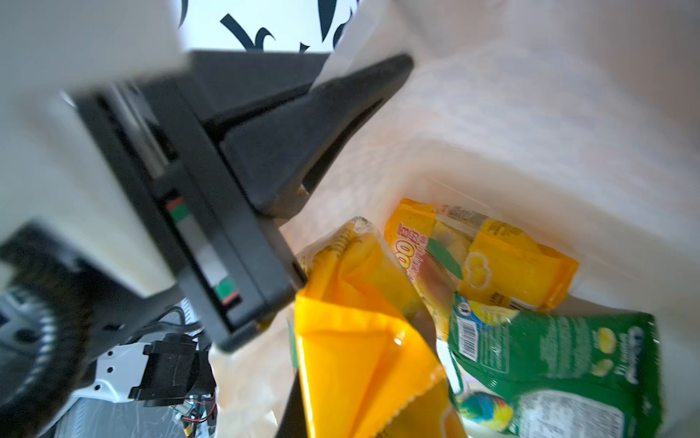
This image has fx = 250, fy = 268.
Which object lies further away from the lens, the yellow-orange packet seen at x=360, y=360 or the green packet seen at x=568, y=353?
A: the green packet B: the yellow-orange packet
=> A
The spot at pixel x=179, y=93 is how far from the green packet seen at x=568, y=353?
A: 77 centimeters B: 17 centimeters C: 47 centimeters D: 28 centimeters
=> D
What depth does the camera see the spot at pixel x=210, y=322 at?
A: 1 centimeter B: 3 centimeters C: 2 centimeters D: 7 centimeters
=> D
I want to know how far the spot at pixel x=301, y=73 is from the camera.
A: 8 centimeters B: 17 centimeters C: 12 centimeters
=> A
